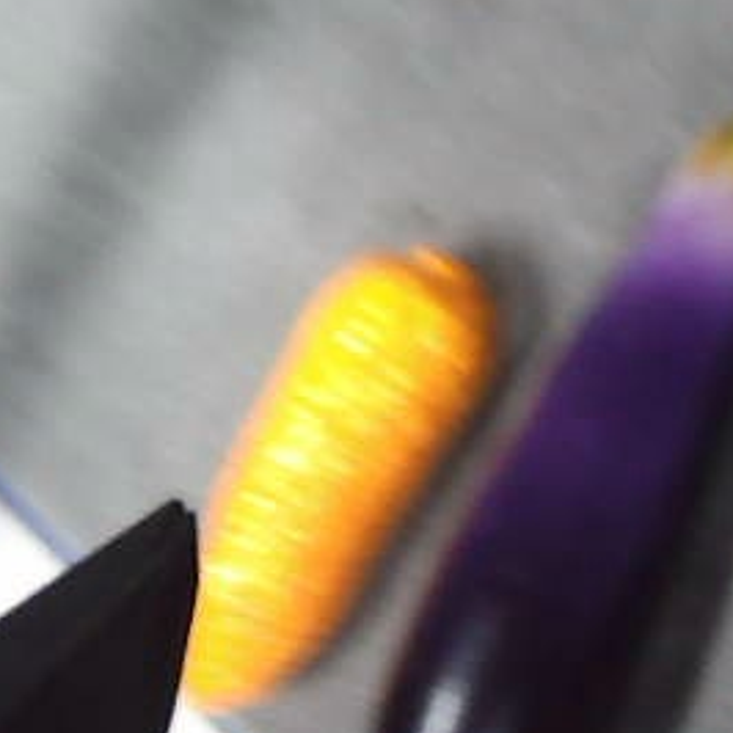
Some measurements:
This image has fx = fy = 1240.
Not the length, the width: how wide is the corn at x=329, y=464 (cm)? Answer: I'd say 4.8 centimeters.
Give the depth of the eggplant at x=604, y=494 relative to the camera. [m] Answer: Its depth is about 0.257 meters.
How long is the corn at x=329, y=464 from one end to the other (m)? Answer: It measures roughly 0.137 meters.
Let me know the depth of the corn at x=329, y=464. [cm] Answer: Roughly 31.7 centimeters from the viewpoint.
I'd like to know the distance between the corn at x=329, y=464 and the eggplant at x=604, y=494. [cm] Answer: roughly 8.8 centimeters
